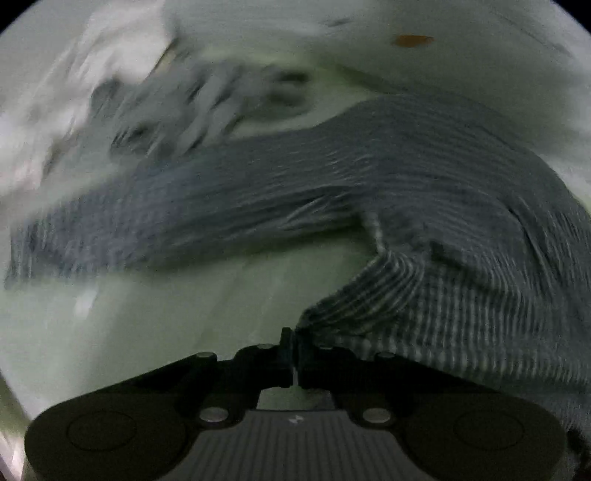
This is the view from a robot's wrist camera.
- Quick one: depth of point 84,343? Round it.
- 0.18 metres
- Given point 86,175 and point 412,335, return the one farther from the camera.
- point 86,175
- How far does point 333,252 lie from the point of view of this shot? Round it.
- 0.22 metres
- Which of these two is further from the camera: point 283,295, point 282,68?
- point 282,68
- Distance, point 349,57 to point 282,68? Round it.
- 0.14 metres
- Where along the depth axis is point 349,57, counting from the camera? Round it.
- 0.38 metres
